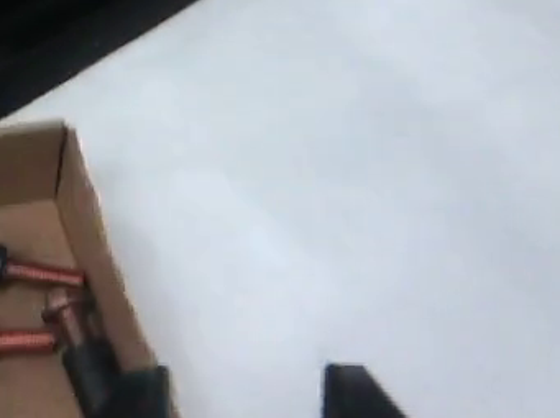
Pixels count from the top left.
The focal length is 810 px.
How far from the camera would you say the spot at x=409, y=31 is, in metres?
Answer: Roughly 0.47m
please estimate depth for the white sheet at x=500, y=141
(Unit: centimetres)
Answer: Roughly 45cm
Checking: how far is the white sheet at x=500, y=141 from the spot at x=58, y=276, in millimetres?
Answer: Roughly 253mm
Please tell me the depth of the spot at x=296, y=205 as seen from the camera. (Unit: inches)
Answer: Roughly 15in
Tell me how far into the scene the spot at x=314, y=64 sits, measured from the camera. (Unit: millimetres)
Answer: Roughly 432mm
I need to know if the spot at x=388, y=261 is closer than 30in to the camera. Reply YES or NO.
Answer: YES
